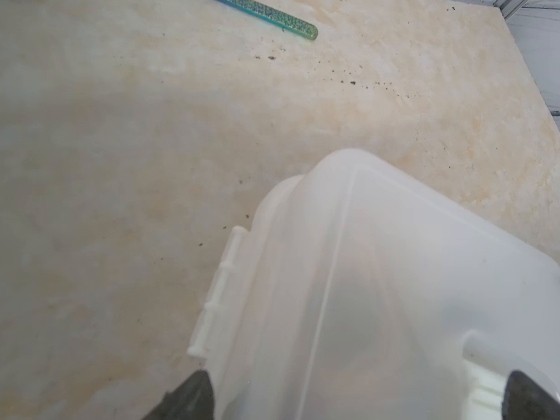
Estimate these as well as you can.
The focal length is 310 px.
Need the closer of the surface at (156, 78) and the surface at (412, 91) to the camera.
Answer:
The surface at (156, 78)
Need the closer of the surface at (174, 76) and the surface at (466, 121) to the camera.
Answer:
The surface at (174, 76)
Need the closer of the surface at (499, 205) and the surface at (552, 84) to the camera.
Answer:
The surface at (499, 205)
How far away from the viewer does the surface at (189, 194) sit in centimeters?
Answer:
20.8 cm
The surface at (412, 91) from the surface at (552, 84), distance in centimeters?
Answer:
35.8 cm
